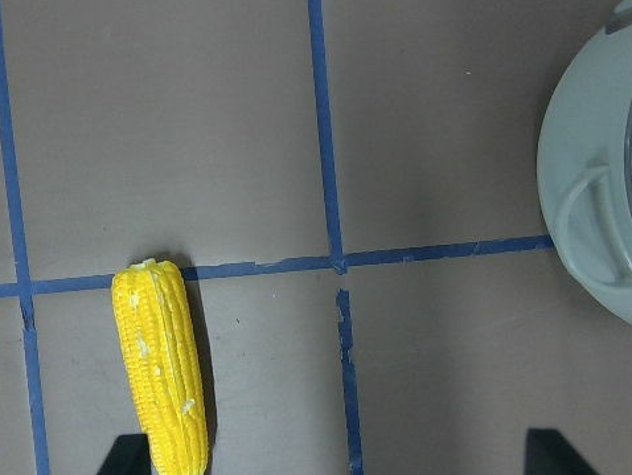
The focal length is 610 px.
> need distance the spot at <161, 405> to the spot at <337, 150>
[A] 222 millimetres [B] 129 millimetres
A
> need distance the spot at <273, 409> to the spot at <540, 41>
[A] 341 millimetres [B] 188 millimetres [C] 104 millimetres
A
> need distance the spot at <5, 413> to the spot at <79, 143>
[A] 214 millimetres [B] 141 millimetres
A
